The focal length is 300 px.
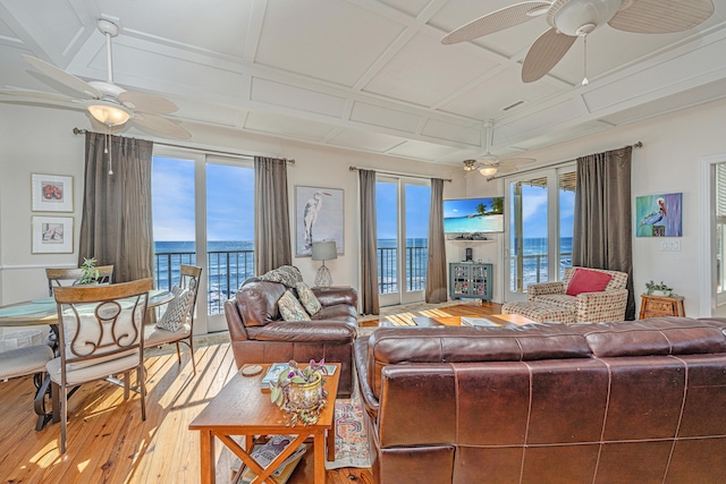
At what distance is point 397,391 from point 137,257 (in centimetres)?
352

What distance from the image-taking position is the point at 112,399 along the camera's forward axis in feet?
7.83

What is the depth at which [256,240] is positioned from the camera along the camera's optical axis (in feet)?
13.2

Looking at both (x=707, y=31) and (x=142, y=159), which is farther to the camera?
(x=142, y=159)

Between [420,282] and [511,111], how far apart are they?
3175mm

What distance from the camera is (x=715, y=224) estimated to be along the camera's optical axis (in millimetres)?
3217

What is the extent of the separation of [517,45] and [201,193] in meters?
3.85

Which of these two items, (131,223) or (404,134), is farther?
(404,134)

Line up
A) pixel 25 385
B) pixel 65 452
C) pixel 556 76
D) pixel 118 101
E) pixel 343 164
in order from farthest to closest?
1. pixel 343 164
2. pixel 556 76
3. pixel 25 385
4. pixel 118 101
5. pixel 65 452

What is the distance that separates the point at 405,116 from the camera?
3.91 meters

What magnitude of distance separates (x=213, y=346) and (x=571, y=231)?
5.27 meters

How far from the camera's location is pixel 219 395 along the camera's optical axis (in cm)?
151

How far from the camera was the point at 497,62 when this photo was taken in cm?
291

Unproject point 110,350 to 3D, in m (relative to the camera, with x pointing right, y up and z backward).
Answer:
(-1.71, -0.74, -2.02)

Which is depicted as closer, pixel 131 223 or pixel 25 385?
pixel 25 385

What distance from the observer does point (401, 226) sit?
5.37 m

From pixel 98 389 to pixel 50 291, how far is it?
1.10m

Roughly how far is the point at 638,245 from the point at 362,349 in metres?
4.01

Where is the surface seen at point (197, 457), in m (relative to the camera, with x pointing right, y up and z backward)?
(-0.98, -1.28, -1.76)

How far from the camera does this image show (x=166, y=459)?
1738mm

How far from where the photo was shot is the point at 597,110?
3387mm

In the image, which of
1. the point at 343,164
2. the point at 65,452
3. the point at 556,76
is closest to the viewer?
the point at 65,452

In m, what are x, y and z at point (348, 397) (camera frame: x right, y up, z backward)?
(-0.11, -1.23, -2.34)
